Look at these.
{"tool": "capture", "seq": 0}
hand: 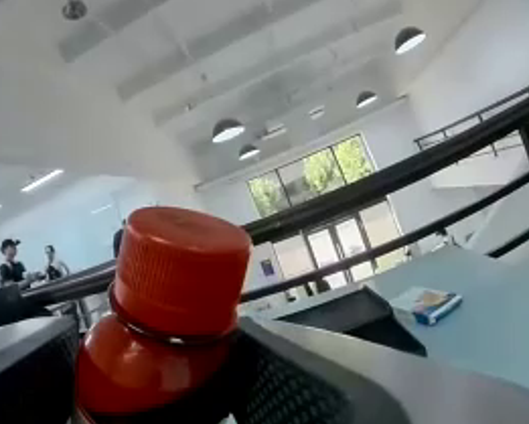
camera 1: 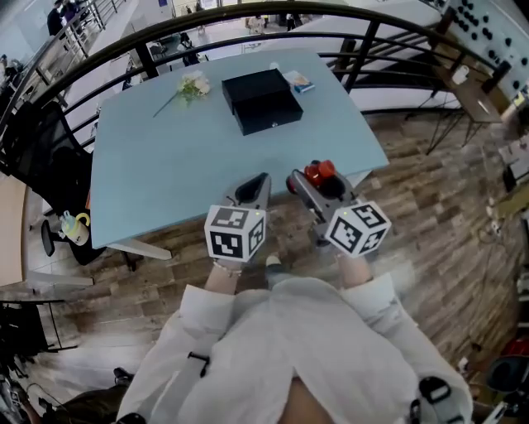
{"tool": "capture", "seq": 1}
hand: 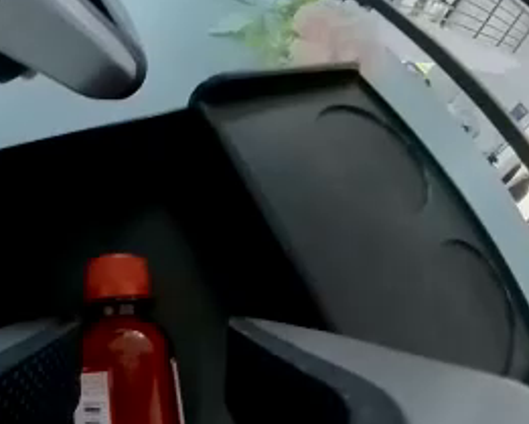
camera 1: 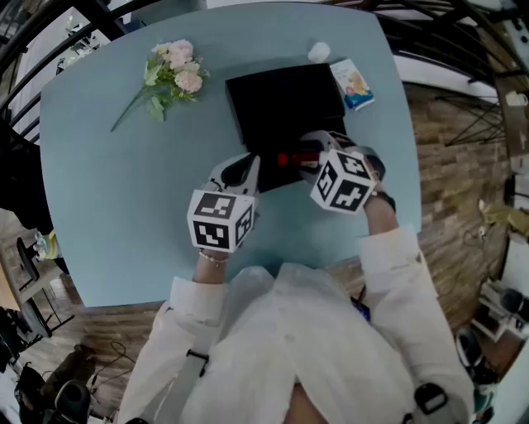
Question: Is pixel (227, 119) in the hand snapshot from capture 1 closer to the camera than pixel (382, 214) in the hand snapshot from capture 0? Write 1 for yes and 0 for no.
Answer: 1

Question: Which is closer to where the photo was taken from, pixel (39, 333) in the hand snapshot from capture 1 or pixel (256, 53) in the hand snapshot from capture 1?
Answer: Pixel (39, 333) in the hand snapshot from capture 1.

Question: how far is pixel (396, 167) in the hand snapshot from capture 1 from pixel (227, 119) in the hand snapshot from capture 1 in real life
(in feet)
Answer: 0.3 feet.

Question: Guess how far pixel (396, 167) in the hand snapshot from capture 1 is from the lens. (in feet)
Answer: 0.6 feet.

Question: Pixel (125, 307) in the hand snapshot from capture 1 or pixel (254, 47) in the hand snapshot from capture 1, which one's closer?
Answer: Pixel (125, 307) in the hand snapshot from capture 1.

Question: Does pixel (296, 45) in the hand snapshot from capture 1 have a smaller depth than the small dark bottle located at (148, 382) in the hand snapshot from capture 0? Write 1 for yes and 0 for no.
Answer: 0

